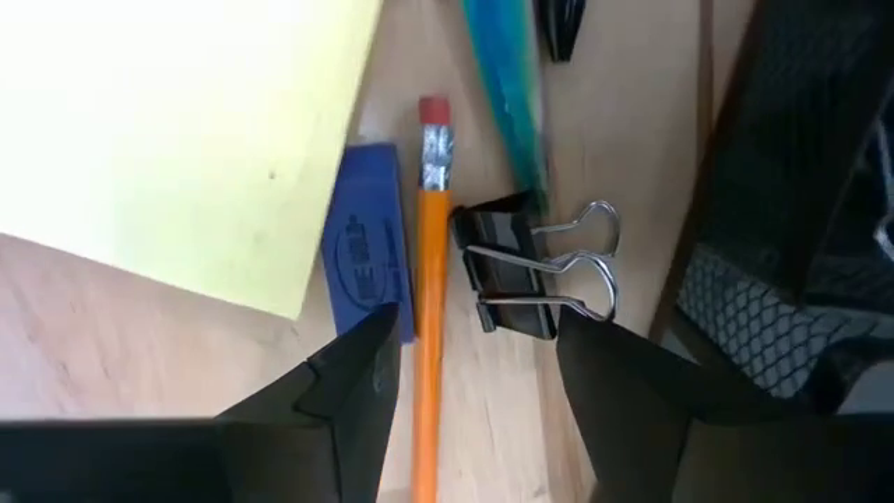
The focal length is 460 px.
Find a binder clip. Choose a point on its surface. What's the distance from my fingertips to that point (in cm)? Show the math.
Where the fingertips would meet: pixel (491, 329), depth ≈ 10.9 cm
Binder clip: pixel (497, 238), depth ≈ 11.0 cm
Forward = object depth - fingertip depth = 11.0 - 10.9 = 0.1 cm
Right of the fingertips ≈ 0.2 cm
Down from the fingertips ≈ -2.2 cm
Straight-line distance = sqrt(forward^2 + right^2 + down^2) = sqrt(0.1^2 + 0.2^2 + (-2.2)^2) = 2.2 cm
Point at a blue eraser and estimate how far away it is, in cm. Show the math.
Location: (365, 246)
Opposite edges: (322, 250), (404, 242)
Span in the image = sqrt((404 - 322)^2 + (250 - 242)^2) = 82 px
True span ≈ 2.0 cm
Distance from the camera = focal length * true span / span in the image = 460 * 2.0 / 82 = 11.2 cm
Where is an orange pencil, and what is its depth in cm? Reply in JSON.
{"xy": [433, 105], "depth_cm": 10.3}
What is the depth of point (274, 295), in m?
0.11
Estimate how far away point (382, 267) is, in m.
0.11
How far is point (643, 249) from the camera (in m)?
0.12
